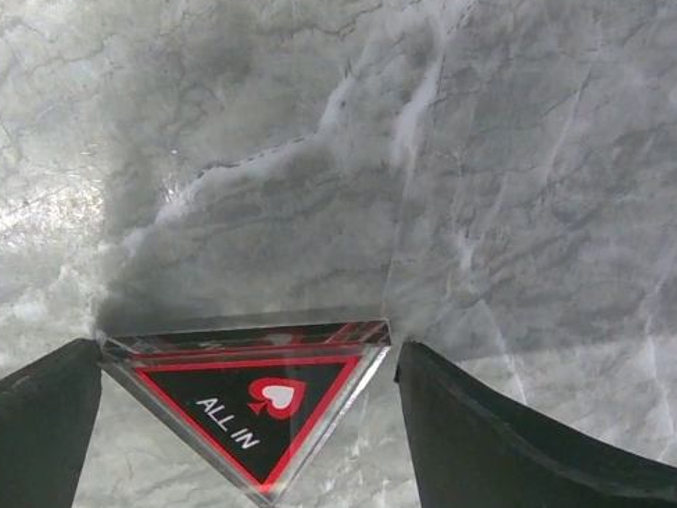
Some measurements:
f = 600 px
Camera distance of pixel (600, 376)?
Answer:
Along the camera's viewing axis, pixel (600, 376) is 16.1 cm out.
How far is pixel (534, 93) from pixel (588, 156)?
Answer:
The 3D distance between pixel (534, 93) and pixel (588, 156) comes to 1.9 cm.
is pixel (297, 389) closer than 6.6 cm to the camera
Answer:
No
